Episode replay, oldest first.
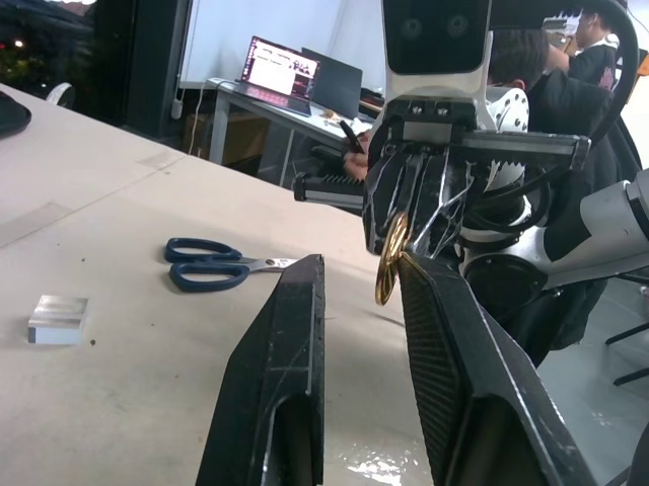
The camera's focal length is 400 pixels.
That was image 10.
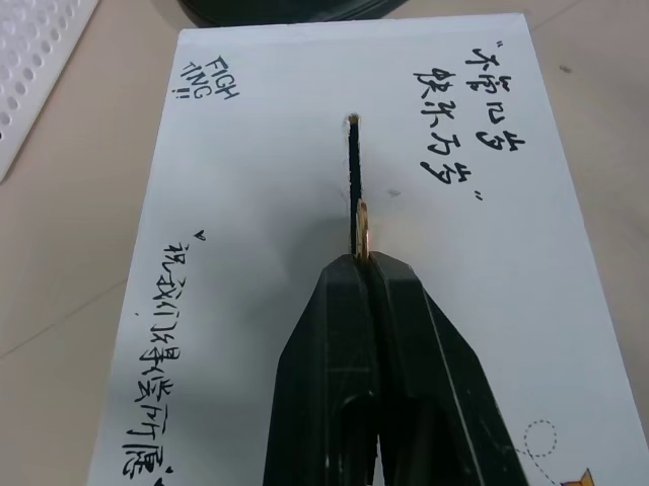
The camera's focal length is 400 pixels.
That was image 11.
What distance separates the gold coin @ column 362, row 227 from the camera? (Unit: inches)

About 3.7 in.

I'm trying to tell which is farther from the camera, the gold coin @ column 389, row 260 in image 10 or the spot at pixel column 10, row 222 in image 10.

The spot at pixel column 10, row 222 in image 10 is the farther one.

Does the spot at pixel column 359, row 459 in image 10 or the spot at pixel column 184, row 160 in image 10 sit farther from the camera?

The more distant is the spot at pixel column 184, row 160 in image 10.

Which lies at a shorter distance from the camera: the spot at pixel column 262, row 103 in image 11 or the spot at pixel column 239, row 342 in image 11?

That would be the spot at pixel column 239, row 342 in image 11.

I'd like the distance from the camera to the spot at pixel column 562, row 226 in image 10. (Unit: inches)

13.2 in from the camera.

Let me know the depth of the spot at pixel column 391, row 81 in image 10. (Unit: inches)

Maybe 6.8 in.

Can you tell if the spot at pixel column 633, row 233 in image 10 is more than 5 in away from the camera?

yes

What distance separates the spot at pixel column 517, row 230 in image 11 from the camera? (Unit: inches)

I'd estimate 4.4 in.

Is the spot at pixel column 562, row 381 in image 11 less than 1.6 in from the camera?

no

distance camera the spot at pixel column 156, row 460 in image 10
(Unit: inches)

Close to 8.4 in.

